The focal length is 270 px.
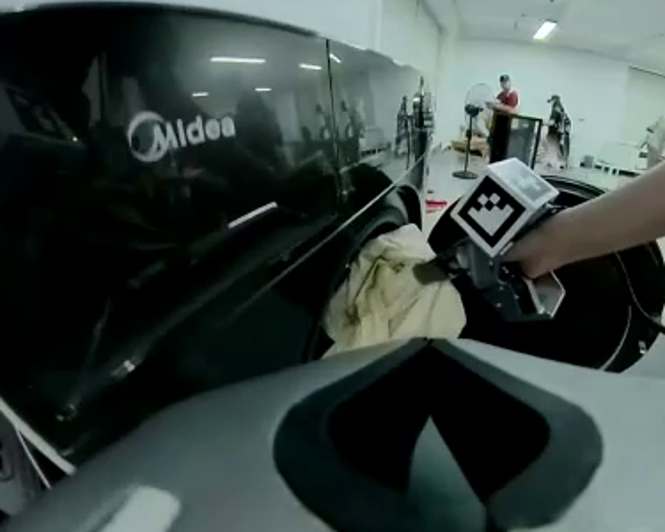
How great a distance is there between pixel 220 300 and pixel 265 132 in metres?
0.086

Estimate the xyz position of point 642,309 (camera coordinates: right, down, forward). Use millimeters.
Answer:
(453, 101, 239)

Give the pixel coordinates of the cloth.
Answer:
[389,293]

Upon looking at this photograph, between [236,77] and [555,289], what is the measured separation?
338 millimetres

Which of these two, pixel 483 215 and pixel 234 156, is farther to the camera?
pixel 483 215

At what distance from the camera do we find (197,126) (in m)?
0.102

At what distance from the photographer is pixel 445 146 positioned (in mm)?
4563

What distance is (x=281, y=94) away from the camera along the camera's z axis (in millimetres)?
130

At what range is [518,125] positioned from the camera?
6.627 ft

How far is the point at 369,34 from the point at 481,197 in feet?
6.403

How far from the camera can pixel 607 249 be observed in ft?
0.515

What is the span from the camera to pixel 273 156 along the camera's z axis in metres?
0.140

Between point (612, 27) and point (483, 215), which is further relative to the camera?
point (612, 27)

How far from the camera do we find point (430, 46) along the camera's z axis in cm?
309.4

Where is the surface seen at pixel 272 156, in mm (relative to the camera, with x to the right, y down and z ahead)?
(-34, -56, 139)

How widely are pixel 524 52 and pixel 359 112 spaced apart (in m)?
5.888

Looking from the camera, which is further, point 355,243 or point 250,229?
point 355,243

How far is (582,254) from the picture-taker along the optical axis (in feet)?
0.582
